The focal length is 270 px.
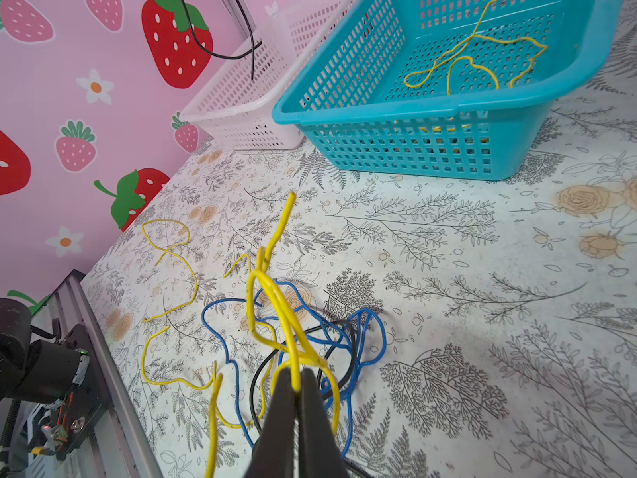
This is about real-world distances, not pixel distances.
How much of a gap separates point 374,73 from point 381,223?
24.5 cm

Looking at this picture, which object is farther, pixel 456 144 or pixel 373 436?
pixel 456 144

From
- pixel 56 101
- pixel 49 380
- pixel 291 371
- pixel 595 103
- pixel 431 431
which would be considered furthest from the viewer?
pixel 56 101

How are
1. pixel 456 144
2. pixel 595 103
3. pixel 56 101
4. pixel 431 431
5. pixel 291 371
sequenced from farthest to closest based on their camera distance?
1. pixel 56 101
2. pixel 595 103
3. pixel 456 144
4. pixel 431 431
5. pixel 291 371

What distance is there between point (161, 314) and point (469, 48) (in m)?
0.54

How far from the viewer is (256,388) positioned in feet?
0.80

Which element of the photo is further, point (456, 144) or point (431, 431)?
point (456, 144)

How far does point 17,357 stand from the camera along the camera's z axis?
0.893ft

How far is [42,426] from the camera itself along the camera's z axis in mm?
301

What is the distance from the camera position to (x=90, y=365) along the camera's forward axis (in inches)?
13.49

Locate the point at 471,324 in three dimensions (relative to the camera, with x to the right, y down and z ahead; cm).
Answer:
(11.0, 5.7, 20.4)

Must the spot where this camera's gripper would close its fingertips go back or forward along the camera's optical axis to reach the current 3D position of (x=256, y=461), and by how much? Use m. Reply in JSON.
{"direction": "back", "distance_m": 0.036}

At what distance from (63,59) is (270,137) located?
17.81 inches

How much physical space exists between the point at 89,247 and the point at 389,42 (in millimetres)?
719

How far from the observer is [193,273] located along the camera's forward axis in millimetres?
358

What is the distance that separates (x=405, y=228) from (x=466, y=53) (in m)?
0.27

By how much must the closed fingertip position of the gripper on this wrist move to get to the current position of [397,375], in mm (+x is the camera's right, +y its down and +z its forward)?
(66, 46, 110)

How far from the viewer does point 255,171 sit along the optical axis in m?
0.46

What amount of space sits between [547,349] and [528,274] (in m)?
0.05

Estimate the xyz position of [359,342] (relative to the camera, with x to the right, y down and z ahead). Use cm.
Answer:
(3.1, 7.6, 21.5)

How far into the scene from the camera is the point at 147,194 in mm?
637

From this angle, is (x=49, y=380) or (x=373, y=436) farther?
(x=49, y=380)

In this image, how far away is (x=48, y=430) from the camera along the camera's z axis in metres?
0.28

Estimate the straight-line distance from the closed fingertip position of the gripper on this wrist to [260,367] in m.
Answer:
0.16

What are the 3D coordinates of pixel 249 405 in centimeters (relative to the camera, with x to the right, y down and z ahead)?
(-6.3, 13.9, 23.8)

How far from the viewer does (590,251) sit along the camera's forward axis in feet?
0.66

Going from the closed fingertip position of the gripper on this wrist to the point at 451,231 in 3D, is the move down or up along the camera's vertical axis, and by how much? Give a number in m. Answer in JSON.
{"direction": "up", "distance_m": 0.055}
